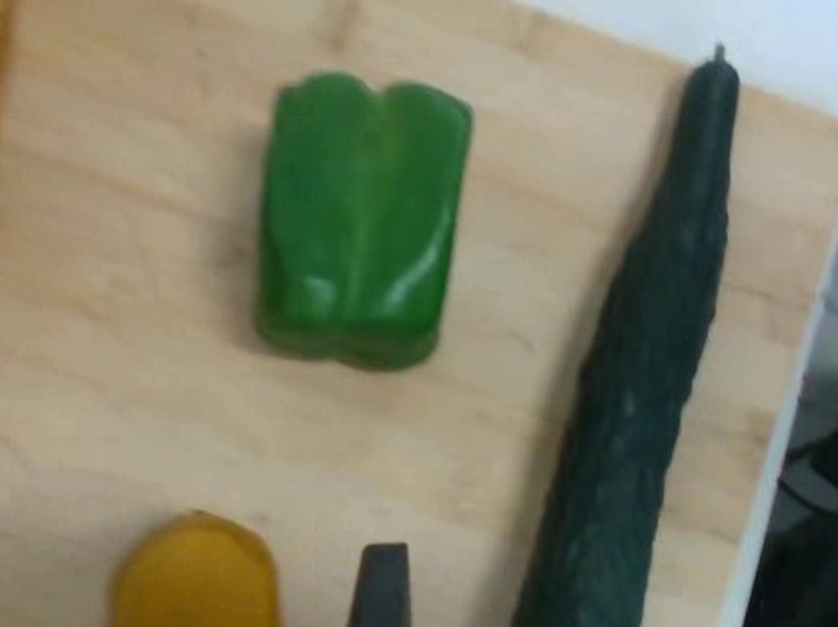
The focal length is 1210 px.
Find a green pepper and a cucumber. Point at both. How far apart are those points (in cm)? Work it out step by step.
Green pepper: at (357, 221), depth ~ 34.6 cm
Cucumber: at (626, 475), depth ~ 36.1 cm
Gap in the image plane ~ 10.7 cm
Depth gap = 36.1 - 34.6 = 1.5 cm
Total distance = sqrt(gap in the image plane**2 + depth gap**2) = sqrt(10.7**2 + 1.5**2) = 10.8 cm
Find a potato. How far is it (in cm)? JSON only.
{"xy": [191, 601], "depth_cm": 31.8}
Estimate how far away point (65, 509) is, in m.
0.373
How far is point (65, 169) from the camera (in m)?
0.403
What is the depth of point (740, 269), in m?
0.423
